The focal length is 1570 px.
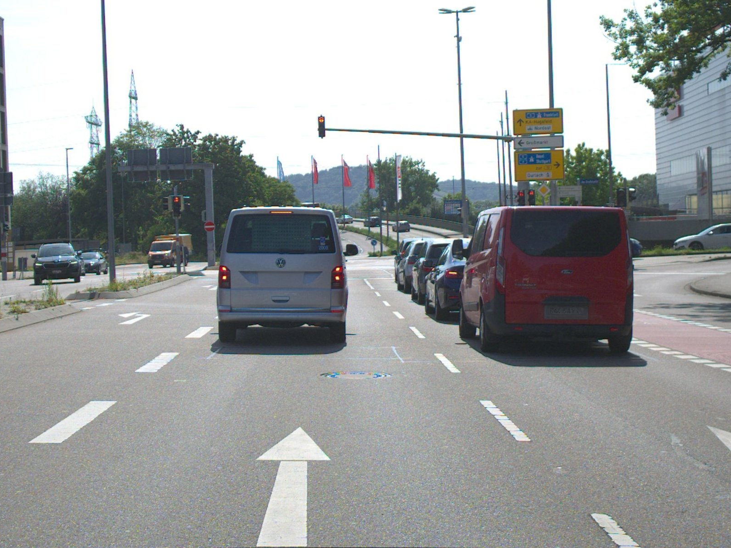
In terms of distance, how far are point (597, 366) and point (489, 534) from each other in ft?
34.7

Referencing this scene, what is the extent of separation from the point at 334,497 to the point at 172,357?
1053 cm

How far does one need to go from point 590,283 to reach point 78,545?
44.0 ft

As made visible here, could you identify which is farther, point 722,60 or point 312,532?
point 722,60

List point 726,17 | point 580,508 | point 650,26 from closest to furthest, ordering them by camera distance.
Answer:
1. point 580,508
2. point 726,17
3. point 650,26

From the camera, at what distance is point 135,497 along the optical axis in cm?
920

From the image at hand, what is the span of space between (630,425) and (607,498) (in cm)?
364

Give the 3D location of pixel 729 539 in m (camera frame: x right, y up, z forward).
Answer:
(1.84, -1.33, 7.95)

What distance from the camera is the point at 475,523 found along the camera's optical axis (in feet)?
27.7

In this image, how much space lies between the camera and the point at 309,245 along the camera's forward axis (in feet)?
71.4

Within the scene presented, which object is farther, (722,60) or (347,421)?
(722,60)

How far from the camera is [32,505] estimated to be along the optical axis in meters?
8.82

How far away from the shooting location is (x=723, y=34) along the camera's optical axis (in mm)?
42671

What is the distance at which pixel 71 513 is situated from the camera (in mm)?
8565

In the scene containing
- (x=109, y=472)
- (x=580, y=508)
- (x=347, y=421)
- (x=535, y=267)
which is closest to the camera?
(x=580, y=508)

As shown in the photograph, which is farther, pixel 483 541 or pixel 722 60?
pixel 722 60

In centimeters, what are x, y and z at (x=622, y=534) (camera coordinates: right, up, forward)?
(132, -133, 809)

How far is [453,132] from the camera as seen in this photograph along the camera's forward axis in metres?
62.3

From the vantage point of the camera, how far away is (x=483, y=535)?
806 centimetres

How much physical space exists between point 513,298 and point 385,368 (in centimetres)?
280

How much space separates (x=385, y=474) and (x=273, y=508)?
1.60 meters

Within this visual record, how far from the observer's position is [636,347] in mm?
21656

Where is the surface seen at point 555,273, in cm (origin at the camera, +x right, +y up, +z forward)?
(247, 1, 2039)
